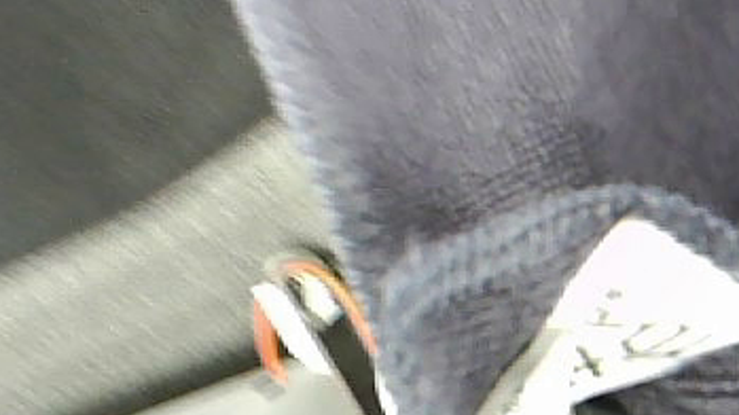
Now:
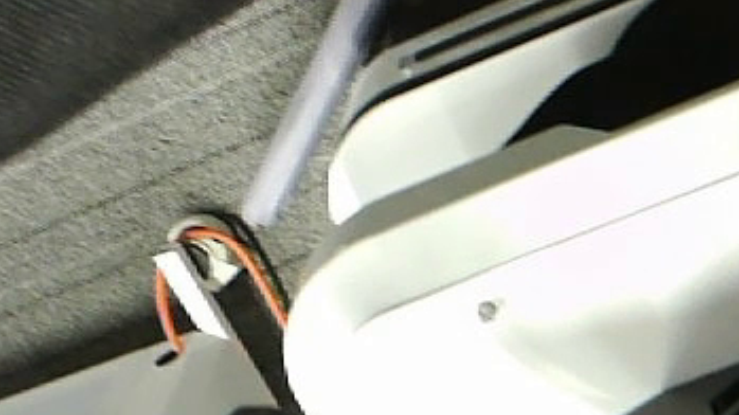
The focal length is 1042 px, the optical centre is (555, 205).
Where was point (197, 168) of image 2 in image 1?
[296, 204]
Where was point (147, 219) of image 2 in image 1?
[247, 253]
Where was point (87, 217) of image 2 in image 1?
[194, 254]
